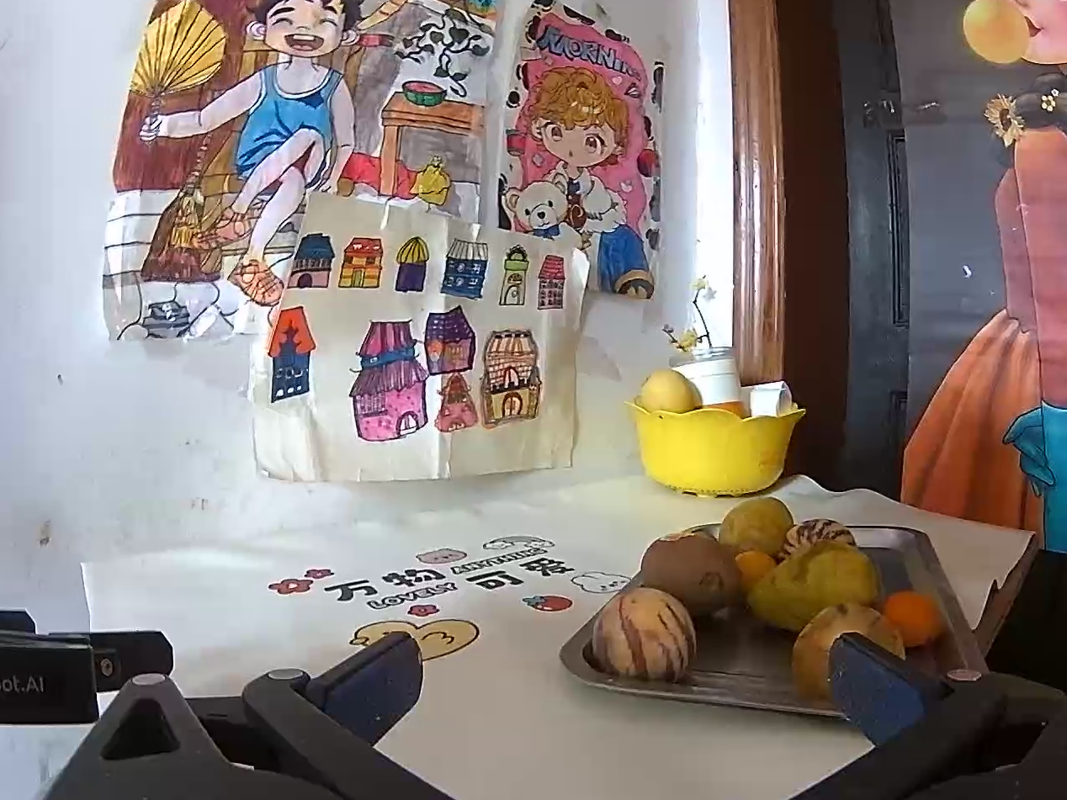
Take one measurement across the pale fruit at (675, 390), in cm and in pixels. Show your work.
True size ~ 6.3 cm
Edges: (639, 389), (698, 392)
Size in pixels = sqrt((698 - 639)**2 + (392 - 389)**2) = 59 px
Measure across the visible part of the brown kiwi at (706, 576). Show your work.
True size ~ 6.2 cm
Edges: (647, 549), (743, 593)
Size in pixels = sqrt((743 - 647)**2 + (593 - 549)**2) = 106 px
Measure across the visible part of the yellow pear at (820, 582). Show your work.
True size ~ 7.3 cm
Edges: (749, 609), (872, 563)
Size in pixels = sqrt((872 - 749)**2 + (609 - 563)**2) = 131 px
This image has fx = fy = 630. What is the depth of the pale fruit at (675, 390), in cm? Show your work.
Distance from the camera = focal length * true size / size in pixels = 630 * 6.3 / 59 = 67.3 cm
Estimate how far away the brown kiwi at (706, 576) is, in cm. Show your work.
Distance from the camera = focal length * true size / size in pixels = 630 * 6.2 / 106 = 36.8 cm
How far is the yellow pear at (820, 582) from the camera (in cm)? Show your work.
Distance from the camera = focal length * true size / size in pixels = 630 * 7.3 / 131 = 35.1 cm
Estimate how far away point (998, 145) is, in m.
0.725
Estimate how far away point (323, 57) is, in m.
0.433
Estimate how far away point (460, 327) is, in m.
0.599
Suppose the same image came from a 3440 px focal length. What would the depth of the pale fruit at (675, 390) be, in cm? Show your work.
Distance from the camera = focal length * true size / size in pixels = 3440 * 6.3 / 59 = 367.3 cm
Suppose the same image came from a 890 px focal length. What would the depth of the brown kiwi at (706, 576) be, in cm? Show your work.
Distance from the camera = focal length * true size / size in pixels = 890 * 6.2 / 106 = 52.1 cm
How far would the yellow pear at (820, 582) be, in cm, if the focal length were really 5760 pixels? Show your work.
Distance from the camera = focal length * true size / size in pixels = 5760 * 7.3 / 131 = 321.0 cm
